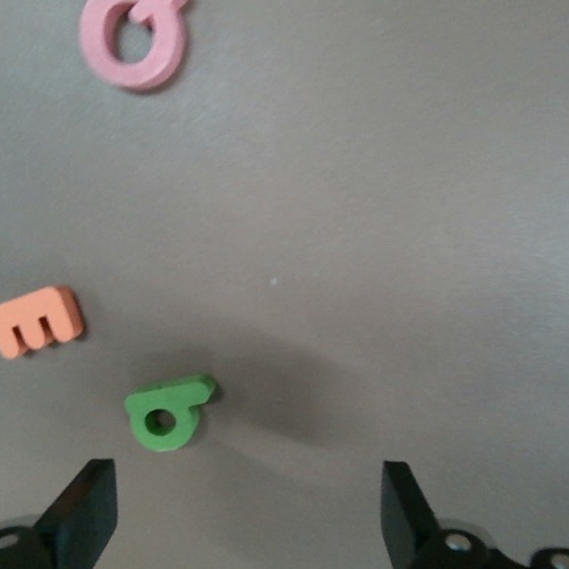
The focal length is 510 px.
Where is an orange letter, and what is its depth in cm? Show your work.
Position in the image: (36, 320)
Endpoints: (26, 293), (44, 347)
Apparent size = sqrt((44 - 26)**2 + (347 - 293)**2) = 57 px
Physical size ~ 2.1 cm
Distance = focal length * physical size / apparent size = 510 * 2.1 / 57 = 18.8 cm
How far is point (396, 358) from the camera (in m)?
0.181
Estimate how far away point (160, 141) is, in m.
0.176
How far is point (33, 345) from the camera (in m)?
0.188
